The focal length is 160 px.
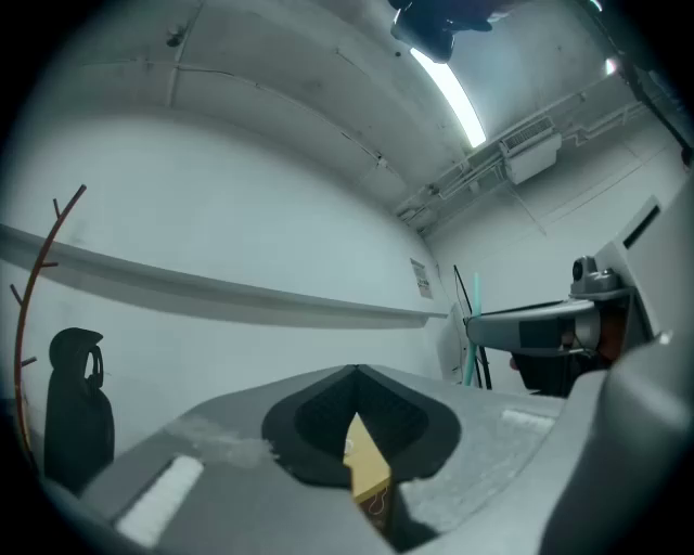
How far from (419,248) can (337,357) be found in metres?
2.182

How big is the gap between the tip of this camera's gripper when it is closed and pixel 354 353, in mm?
1142

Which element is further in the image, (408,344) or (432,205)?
(432,205)

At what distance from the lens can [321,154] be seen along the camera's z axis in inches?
64.51

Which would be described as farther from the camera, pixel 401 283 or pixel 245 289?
pixel 401 283

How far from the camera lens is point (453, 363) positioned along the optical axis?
183.3 cm

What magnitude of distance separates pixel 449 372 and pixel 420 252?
1.801 metres

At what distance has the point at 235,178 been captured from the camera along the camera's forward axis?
0.921m

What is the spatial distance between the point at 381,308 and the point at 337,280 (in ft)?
1.556

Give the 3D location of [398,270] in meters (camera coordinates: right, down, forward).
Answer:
(0.553, -0.089, 1.751)

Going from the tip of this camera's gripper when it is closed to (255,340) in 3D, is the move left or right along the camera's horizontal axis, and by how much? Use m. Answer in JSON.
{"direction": "left", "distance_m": 0.506}

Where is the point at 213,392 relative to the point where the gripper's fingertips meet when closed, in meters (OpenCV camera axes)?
(-0.641, 0.485, 0.430)

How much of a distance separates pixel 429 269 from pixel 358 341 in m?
1.869

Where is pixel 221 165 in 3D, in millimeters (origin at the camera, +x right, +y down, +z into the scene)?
(-927, -833, 876)

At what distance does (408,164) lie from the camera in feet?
6.044

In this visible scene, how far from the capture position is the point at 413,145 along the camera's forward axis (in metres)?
1.622

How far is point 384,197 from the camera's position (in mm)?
2266

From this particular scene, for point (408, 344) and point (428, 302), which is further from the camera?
point (428, 302)

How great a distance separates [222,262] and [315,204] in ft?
3.041

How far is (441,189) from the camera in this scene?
2.185 m

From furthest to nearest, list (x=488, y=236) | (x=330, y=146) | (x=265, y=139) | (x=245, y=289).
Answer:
(x=488, y=236), (x=330, y=146), (x=265, y=139), (x=245, y=289)

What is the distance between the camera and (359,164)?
1791 mm

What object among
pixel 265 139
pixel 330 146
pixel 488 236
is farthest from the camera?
pixel 488 236

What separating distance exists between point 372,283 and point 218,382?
1.217m

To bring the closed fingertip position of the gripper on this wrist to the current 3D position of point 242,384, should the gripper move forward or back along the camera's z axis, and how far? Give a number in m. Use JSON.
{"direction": "forward", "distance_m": 0.534}

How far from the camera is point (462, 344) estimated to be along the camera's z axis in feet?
6.270

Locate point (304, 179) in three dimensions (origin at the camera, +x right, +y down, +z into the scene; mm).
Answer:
(-423, -956, 1404)
